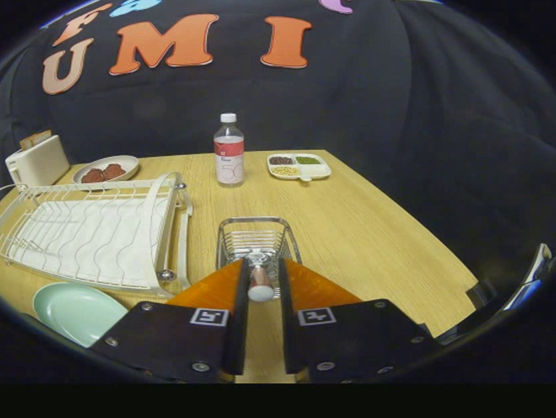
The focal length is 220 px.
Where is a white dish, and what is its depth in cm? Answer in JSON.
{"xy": [315, 170], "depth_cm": 52.1}
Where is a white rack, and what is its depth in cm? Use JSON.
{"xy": [82, 231], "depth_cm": 30.1}
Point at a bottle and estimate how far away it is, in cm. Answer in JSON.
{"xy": [228, 140], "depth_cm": 41.0}
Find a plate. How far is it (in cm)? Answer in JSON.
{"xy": [98, 313], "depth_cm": 16.0}
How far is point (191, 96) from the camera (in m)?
0.620
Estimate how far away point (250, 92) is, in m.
0.637
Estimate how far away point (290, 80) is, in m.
0.629
